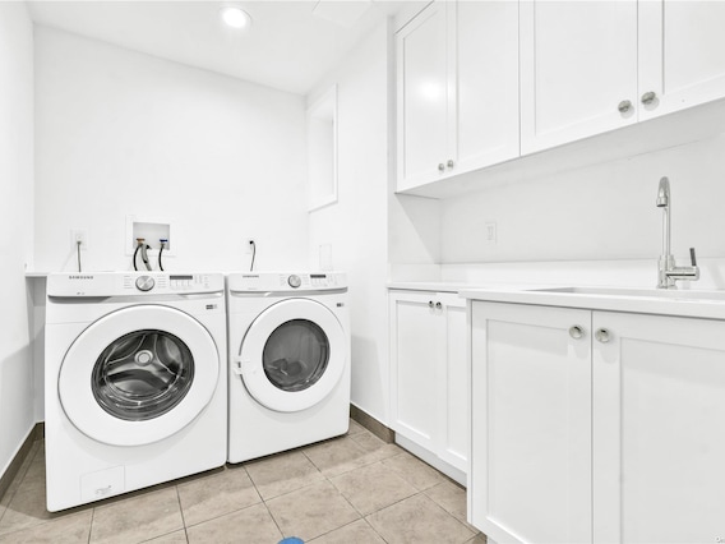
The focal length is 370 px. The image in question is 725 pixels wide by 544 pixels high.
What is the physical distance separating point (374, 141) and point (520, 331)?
1476 millimetres

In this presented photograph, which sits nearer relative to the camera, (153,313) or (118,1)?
(153,313)

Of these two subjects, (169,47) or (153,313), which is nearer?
(153,313)

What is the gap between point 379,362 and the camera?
212 cm

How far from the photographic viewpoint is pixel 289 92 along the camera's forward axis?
9.38 ft

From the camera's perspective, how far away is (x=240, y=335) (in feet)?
5.71

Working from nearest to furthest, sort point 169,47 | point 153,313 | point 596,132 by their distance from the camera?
point 596,132
point 153,313
point 169,47

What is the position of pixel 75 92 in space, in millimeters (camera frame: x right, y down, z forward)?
(-1686, -1054, 2154)

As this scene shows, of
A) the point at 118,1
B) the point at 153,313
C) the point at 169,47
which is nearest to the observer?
the point at 153,313

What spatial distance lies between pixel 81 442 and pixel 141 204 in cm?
145

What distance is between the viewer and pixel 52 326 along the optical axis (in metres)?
1.37

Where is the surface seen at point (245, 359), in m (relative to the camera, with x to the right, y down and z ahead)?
(-0.55, 0.41, 1.73)

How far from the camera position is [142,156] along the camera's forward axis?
2.32 meters

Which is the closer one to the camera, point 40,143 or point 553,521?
point 553,521

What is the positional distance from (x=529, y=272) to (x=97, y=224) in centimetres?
242

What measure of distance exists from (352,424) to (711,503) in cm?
175

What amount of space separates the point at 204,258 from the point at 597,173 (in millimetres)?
2256

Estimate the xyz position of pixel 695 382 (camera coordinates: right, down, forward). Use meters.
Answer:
(0.69, 0.23, 0.80)

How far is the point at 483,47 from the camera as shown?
1.57m

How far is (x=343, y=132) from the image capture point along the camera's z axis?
2453mm

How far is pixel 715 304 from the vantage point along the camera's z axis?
756 mm

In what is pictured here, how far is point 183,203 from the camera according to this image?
244cm

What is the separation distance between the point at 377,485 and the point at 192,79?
267 centimetres
